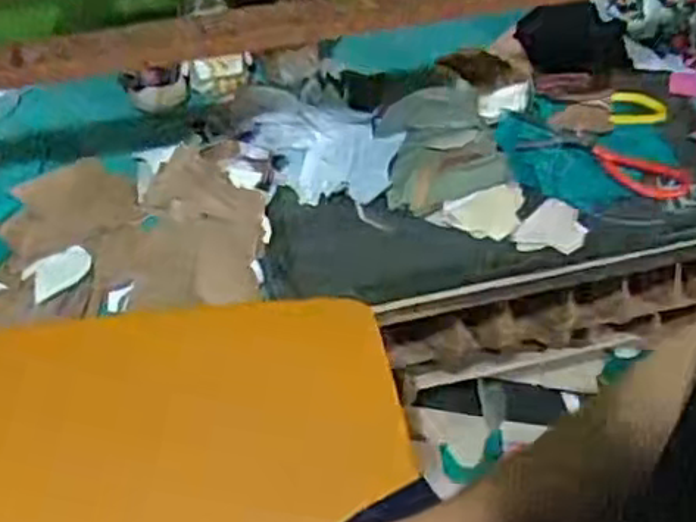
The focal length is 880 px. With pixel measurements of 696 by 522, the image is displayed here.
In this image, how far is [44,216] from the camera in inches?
37.58

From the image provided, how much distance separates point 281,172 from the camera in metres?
0.965

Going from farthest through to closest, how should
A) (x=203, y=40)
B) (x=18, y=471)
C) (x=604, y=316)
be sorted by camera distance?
(x=604, y=316)
(x=203, y=40)
(x=18, y=471)

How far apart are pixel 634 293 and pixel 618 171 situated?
0.827 ft

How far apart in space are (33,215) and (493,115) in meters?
0.511

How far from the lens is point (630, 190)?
3.053ft

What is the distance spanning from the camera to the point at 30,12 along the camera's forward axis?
1069 mm

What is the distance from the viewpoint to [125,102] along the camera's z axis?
1044mm

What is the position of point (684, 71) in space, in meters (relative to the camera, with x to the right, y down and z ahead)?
(0.418, -0.235, 1.064)

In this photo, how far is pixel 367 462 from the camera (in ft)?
2.147

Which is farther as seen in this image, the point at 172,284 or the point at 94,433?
the point at 172,284

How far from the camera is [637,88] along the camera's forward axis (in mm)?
1026

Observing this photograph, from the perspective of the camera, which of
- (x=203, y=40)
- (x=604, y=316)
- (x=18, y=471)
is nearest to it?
(x=18, y=471)

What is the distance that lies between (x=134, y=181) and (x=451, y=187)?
13.56 inches

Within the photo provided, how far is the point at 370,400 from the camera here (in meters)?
0.674

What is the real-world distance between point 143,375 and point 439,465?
2.943ft

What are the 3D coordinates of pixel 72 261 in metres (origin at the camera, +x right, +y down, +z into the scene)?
(-0.269, 0.000, 0.882)

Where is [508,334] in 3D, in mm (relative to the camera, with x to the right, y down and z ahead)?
(210, 95, 1128)

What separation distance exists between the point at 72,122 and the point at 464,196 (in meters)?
0.468

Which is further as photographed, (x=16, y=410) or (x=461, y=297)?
(x=461, y=297)

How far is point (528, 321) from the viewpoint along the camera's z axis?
3.638ft

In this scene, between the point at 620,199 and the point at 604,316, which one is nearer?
the point at 620,199

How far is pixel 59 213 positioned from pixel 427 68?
0.467m
